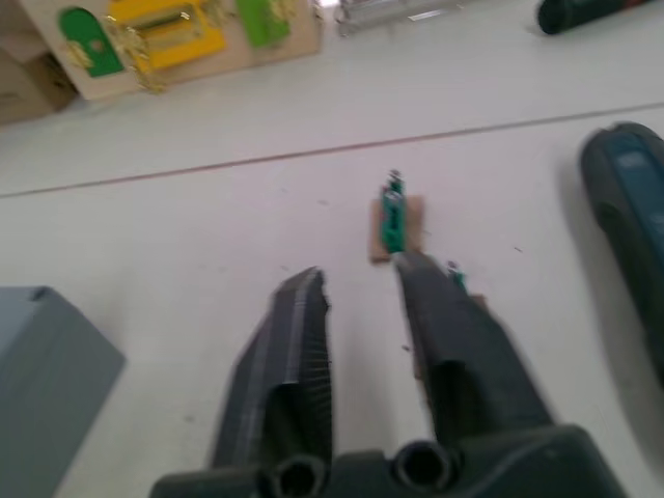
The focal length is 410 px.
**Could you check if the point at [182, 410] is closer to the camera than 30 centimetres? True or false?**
true

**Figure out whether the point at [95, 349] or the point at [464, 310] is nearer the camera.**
point at [464, 310]

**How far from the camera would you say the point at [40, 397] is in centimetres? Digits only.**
14.1

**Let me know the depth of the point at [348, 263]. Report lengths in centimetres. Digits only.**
18.4

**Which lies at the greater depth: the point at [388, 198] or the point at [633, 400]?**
point at [388, 198]

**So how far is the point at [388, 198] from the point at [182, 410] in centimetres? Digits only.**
12.8

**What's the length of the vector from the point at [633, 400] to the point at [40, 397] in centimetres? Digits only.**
20.3

